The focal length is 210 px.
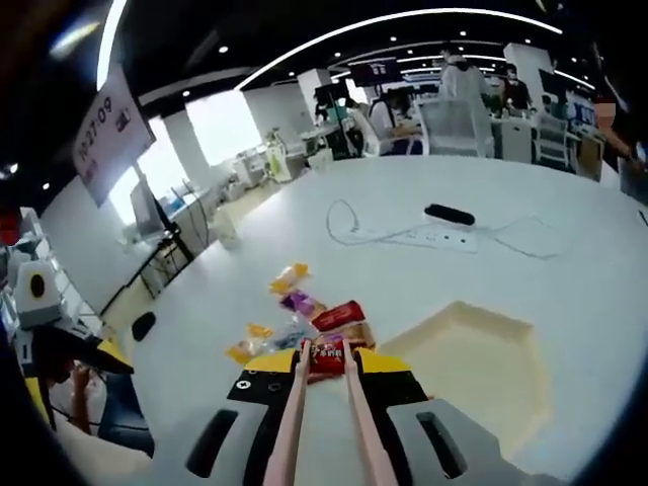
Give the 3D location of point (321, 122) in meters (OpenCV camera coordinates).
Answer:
(-0.123, -2.538, 3.705)

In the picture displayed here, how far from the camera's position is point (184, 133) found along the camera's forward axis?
129.60 inches

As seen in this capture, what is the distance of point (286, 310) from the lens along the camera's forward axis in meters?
0.345

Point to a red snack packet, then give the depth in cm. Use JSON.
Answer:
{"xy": [327, 353], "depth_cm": 11.9}

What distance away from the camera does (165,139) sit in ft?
9.829

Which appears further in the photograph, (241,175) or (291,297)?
(241,175)

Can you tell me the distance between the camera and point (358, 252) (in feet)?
1.345

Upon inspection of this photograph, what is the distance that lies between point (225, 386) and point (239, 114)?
5.596m

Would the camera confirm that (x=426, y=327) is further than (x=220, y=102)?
No

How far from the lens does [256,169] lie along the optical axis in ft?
13.504

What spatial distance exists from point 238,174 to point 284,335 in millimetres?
4713

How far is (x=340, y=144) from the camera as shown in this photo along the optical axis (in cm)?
375.0

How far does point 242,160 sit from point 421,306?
15.130ft

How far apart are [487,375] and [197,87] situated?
545.9 centimetres

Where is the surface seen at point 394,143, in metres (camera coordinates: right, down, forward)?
(0.599, -0.965, 1.697)

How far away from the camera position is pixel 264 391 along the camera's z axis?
0.063 metres

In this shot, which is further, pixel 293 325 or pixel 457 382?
pixel 293 325

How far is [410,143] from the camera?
5.481 ft
